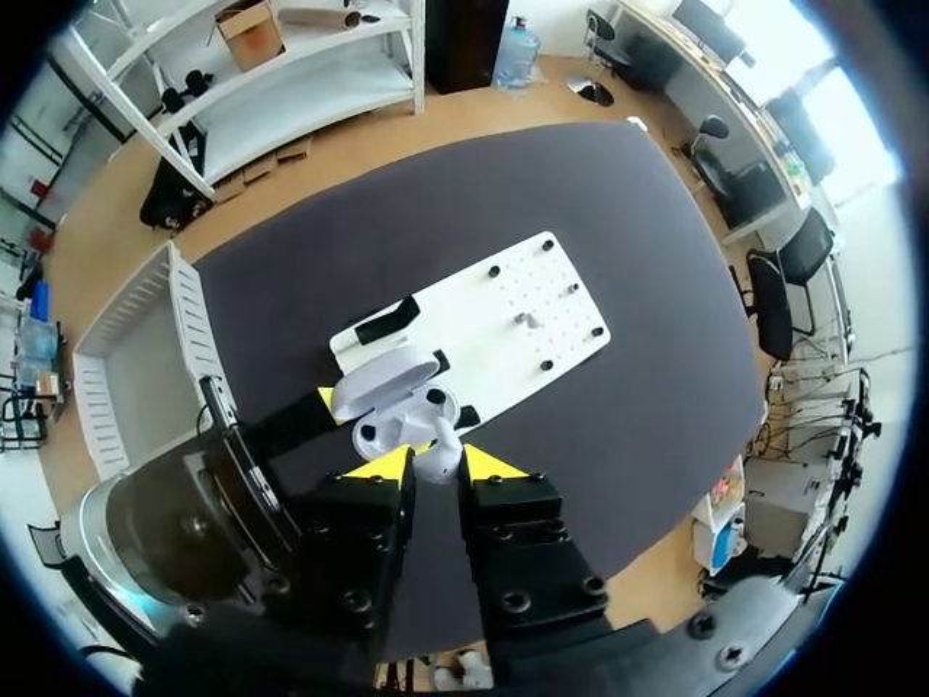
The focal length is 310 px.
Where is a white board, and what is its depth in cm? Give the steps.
Location: (469, 312)
Endpoints: (439, 282), (506, 408)
Span in the image = √((506 − 439)² + (408 − 282)²) = 143 px
Actual span ≈ 15.6 cm
Distance = focal length × actual span / span in the image = 310 × 15.6 / 143 = 33.8 cm
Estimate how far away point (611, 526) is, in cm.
31.5
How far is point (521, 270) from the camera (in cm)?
34.7
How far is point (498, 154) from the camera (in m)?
0.378
